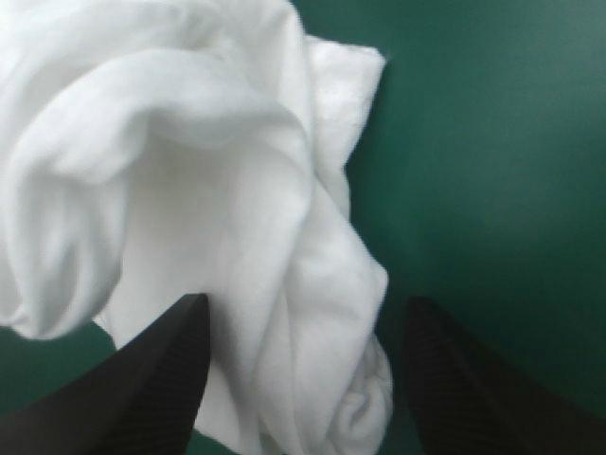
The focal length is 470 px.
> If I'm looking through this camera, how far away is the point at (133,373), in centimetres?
Somewhere near 8.1 centimetres.
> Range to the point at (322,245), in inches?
4.6 inches.
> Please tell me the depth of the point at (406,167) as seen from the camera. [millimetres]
Maybe 118 millimetres.
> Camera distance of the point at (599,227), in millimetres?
The depth is 96 millimetres.
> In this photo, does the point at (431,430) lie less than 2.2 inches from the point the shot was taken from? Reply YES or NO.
NO.
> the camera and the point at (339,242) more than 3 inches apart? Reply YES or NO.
YES.
